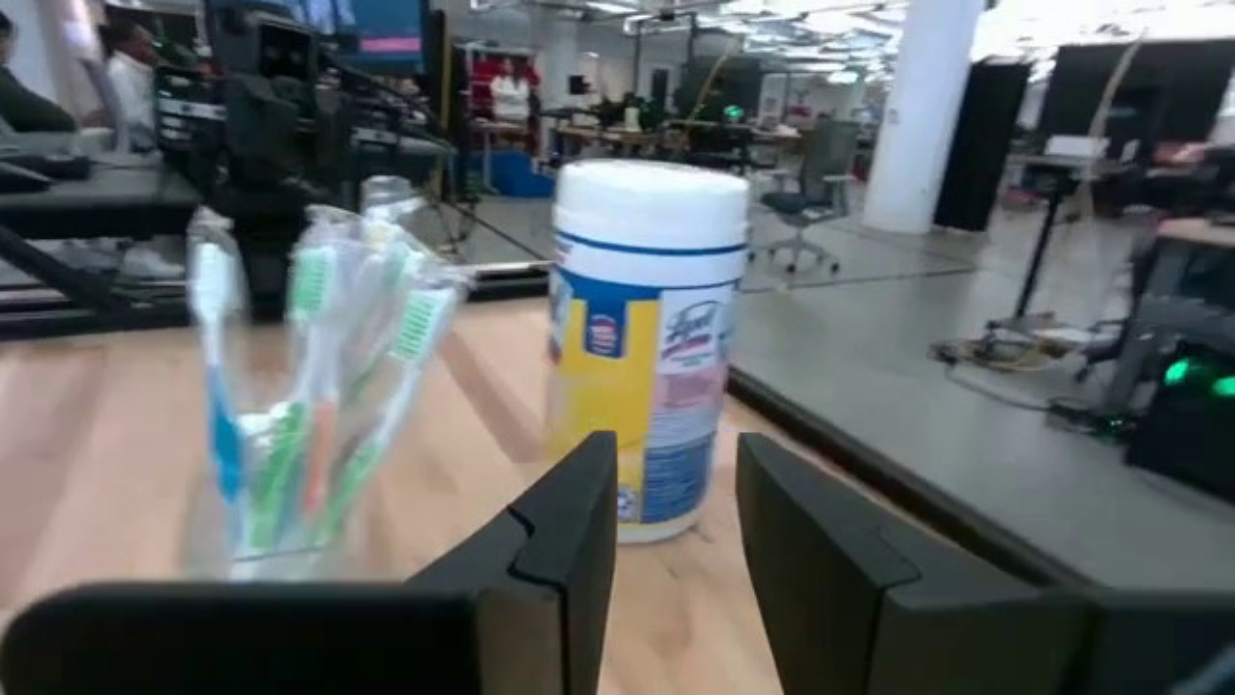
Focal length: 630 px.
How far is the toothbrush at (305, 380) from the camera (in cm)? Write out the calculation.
Real size ≈ 11.8 cm
Edges: (280, 525), (329, 247)
Size in pixels = sqrt((329 - 280)^2 + (525 - 247)^2) = 282 px
Depth = focal length * real size / size in pixels = 630 * 11.8 / 282 = 26.4 cm
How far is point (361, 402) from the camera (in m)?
0.267
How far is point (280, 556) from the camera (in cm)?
26.4
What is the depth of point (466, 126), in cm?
578.6
